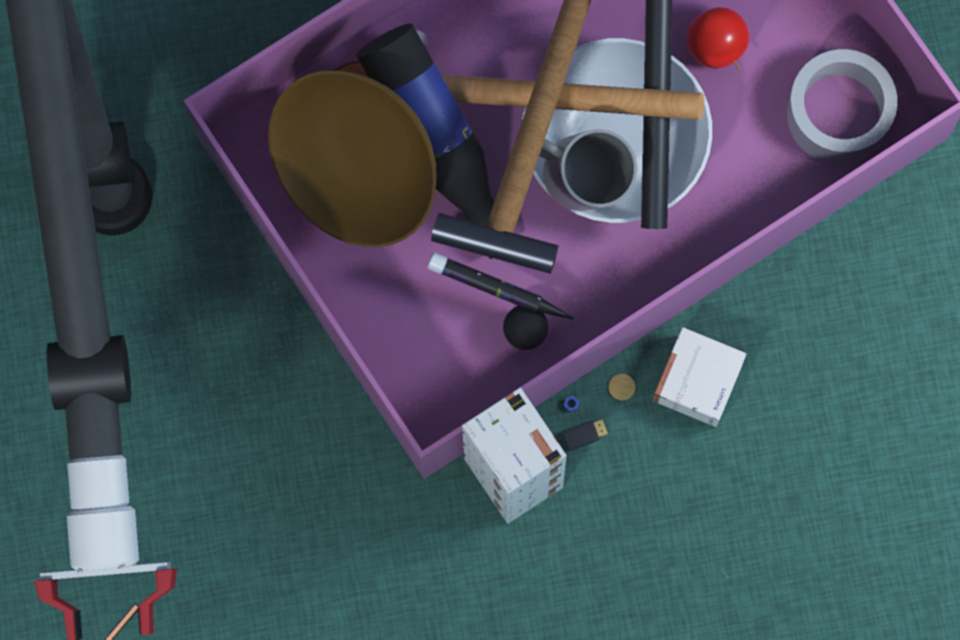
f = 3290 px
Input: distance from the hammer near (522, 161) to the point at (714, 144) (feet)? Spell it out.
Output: one foot
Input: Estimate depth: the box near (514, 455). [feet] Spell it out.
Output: ten feet
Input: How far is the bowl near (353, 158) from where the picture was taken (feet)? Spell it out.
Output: ten feet
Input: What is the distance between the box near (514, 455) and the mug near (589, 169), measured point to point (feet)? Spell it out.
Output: one foot
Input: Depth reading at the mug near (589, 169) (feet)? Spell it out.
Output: ten feet
